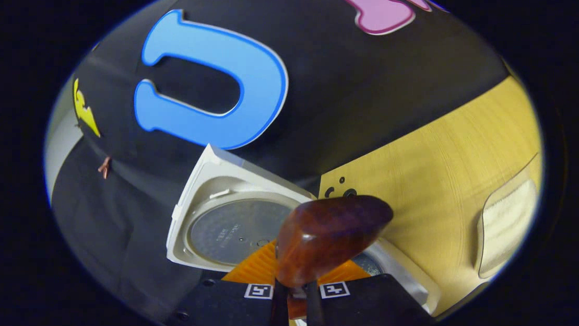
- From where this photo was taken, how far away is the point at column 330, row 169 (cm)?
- The depth is 49.7cm.
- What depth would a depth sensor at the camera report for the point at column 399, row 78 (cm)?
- 21.3cm.
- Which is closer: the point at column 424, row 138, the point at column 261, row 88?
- Going with the point at column 261, row 88.
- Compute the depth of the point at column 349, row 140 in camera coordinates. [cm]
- 37.6cm or so.
